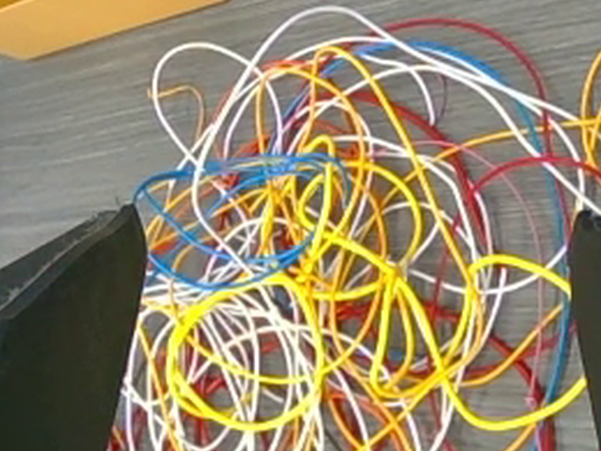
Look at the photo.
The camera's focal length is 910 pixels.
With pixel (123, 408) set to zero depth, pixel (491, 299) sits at -10.8 cm.
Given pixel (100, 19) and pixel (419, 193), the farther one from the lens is pixel (100, 19).
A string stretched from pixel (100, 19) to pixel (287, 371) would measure 22.4 cm.
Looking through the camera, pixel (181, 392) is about 37.6 cm away.
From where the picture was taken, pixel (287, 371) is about 38.0 cm away.
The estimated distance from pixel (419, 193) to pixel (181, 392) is 12.5 cm.
